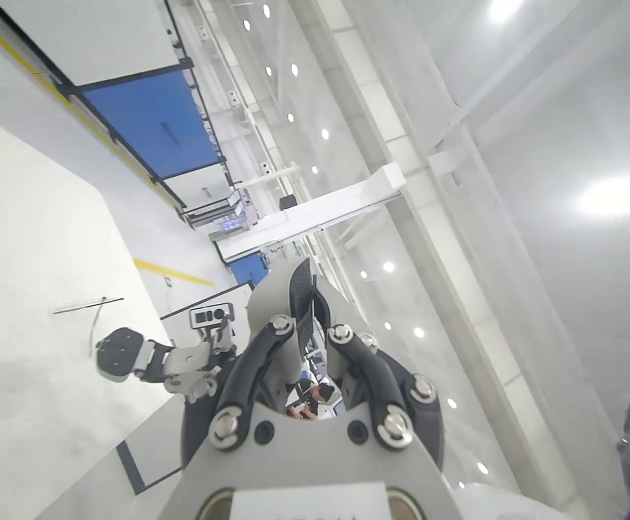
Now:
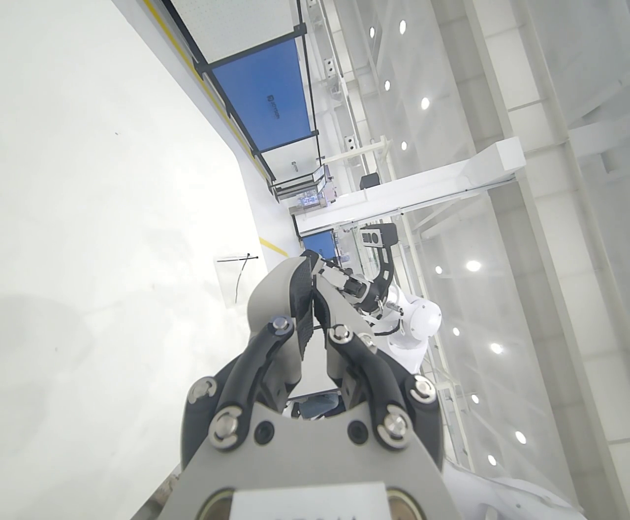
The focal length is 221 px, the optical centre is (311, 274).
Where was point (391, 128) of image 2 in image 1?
[302, 154]
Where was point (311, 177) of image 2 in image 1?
[226, 202]
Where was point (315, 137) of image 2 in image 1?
[223, 163]
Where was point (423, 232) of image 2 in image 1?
[345, 243]
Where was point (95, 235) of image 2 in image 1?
out of view
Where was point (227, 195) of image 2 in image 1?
[81, 234]
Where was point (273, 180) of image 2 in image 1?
[184, 207]
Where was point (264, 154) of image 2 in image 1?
[167, 181]
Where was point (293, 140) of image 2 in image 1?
[198, 167]
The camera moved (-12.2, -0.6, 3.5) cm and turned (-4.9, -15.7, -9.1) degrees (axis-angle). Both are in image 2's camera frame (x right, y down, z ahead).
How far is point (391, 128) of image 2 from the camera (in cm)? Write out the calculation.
In image 1: (302, 154)
Lens distortion: small
Corrected for the turn = (302, 154) rotated by (4.9, 15.7, 9.1) degrees = (387, 128)
Shift in x = 387 - 391 = -4 px, too small to triangulate
Estimated depth: about 477.5 cm
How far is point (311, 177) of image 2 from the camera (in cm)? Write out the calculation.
In image 1: (226, 202)
Lens distortion: small
Corrected for the turn = (226, 202) rotated by (4.9, 15.7, 9.1) degrees = (302, 178)
Shift in x = 302 - 311 = -9 px, too small to triangulate
Estimated depth: about 380.4 cm
